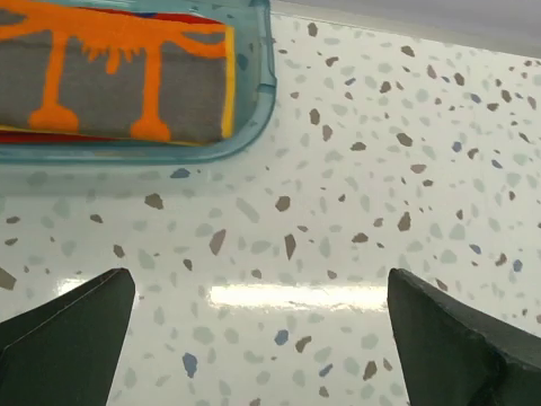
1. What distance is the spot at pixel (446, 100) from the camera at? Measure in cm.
55.1 centimetres.
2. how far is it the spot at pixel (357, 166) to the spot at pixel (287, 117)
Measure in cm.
9.6 centimetres.
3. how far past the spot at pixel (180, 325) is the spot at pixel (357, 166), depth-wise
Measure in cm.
8.8 centimetres.
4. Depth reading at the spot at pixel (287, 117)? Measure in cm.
49.5 centimetres.
